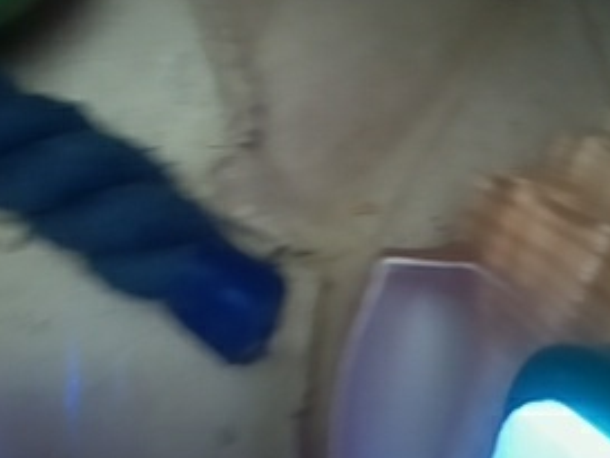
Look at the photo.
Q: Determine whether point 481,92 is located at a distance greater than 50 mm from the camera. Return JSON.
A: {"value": true}
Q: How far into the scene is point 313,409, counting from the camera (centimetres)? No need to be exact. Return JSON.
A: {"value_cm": 10}
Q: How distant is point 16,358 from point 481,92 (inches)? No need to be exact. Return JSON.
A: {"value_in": 3}
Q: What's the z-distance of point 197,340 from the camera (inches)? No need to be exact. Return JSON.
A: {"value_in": 4}
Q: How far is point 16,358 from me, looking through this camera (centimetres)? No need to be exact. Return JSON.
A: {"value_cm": 10}
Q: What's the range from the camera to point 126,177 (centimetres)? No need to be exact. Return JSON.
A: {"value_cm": 9}
